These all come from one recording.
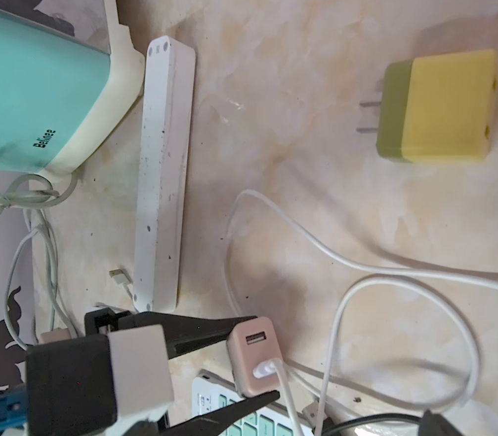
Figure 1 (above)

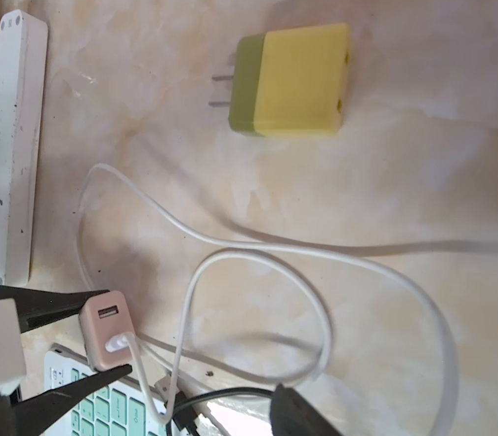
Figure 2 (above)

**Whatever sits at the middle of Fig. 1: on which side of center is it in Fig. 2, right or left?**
left

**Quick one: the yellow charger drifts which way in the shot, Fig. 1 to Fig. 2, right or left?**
left

